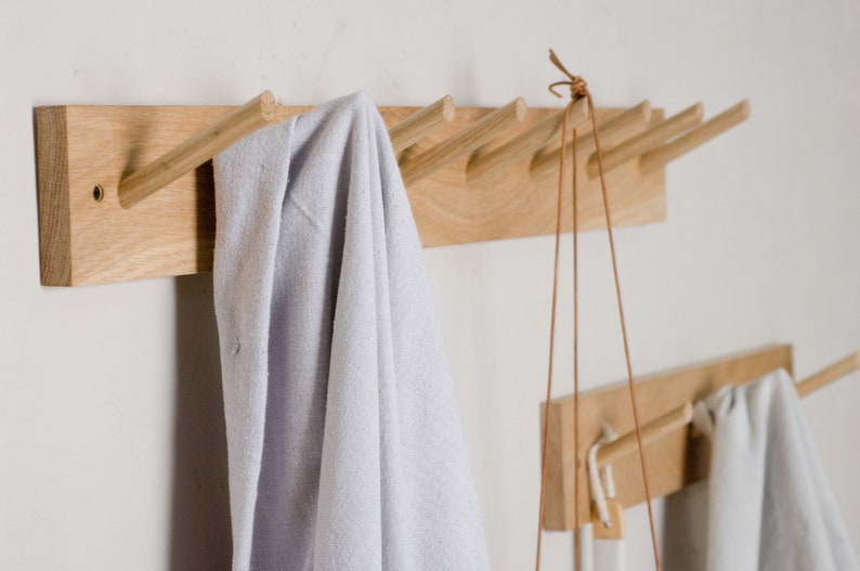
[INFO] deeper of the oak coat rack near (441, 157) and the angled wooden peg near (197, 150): oak coat rack
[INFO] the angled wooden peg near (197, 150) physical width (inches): 0.6
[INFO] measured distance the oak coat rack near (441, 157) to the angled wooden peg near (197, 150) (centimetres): 20.5
